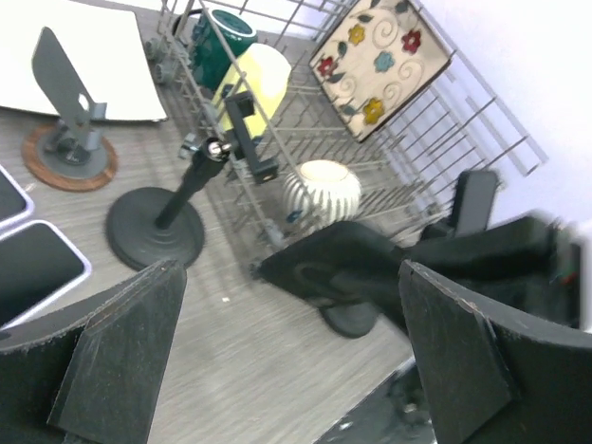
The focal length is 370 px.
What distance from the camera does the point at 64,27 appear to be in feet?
1.597

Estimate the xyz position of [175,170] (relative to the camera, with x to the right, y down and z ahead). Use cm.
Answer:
(-16.0, -6.9, 49.5)

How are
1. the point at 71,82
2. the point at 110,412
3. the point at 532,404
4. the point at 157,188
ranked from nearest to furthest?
the point at 532,404, the point at 110,412, the point at 71,82, the point at 157,188

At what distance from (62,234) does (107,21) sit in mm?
344

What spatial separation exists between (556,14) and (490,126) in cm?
19.7

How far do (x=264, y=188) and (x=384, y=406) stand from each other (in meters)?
0.348

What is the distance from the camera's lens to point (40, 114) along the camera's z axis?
429 mm

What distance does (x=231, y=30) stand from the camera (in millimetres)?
490

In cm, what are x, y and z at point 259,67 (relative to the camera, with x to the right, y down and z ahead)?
(-4.4, -18.8, 45.4)

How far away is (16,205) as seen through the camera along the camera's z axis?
35.9cm

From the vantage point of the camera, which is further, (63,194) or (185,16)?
(185,16)

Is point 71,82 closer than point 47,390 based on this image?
No

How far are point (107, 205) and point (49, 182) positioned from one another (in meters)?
0.060

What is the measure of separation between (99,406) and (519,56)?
31.50 inches

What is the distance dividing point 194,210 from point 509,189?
58.8 cm

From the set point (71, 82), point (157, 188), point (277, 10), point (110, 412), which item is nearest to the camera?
point (110, 412)

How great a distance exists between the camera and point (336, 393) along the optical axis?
465 millimetres

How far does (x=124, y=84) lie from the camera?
0.498 meters

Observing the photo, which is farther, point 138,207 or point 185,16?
point 185,16

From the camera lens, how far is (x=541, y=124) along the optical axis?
0.651 meters

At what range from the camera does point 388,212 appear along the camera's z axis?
2.359 feet

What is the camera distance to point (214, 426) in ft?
1.216

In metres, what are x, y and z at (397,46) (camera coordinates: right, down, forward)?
(0.172, -0.298, 0.630)
